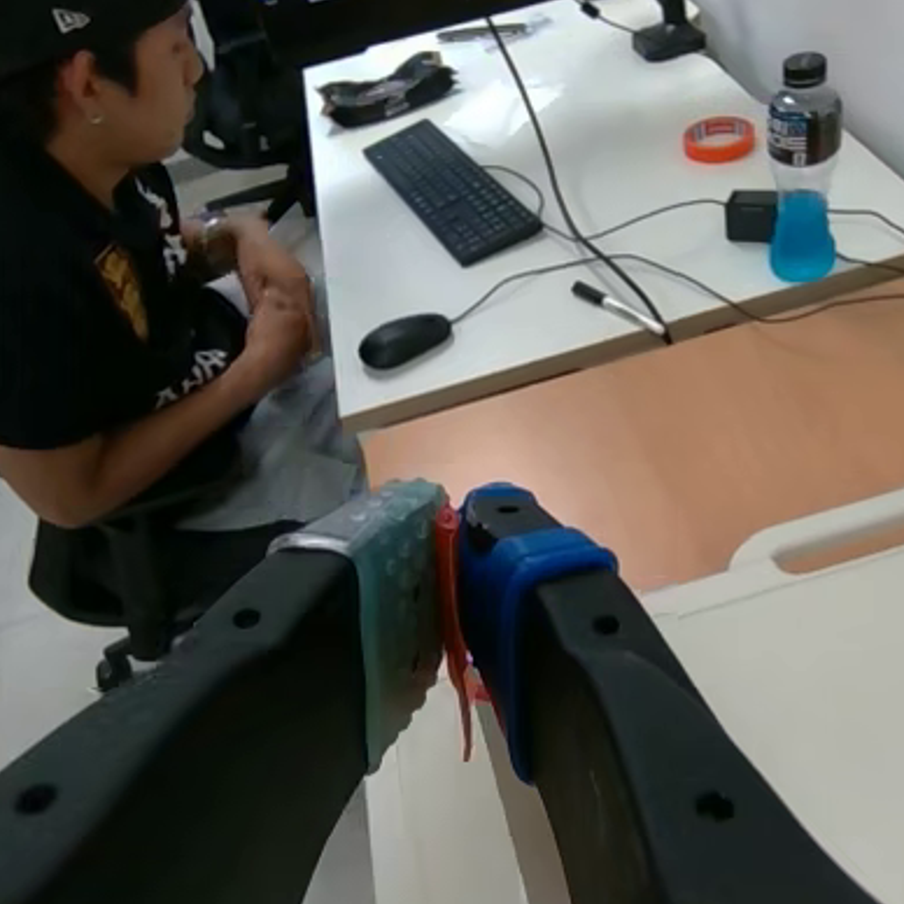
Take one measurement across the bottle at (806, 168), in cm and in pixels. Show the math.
Real size ≈ 22.2 cm
Opposite edges: (806, 54), (806, 280)
Size in pixels = 280 - 54 = 226 px
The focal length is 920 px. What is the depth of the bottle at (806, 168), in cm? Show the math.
Distance = focal length * real size / size in pixels = 920 * 22.2 / 226 = 90.4 cm
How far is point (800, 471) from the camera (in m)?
0.794
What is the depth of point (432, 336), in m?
0.991
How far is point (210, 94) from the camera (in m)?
2.384
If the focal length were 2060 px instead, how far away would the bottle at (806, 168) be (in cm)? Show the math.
Distance = focal length * real size / size in pixels = 2060 * 22.2 / 226 = 202.4 cm
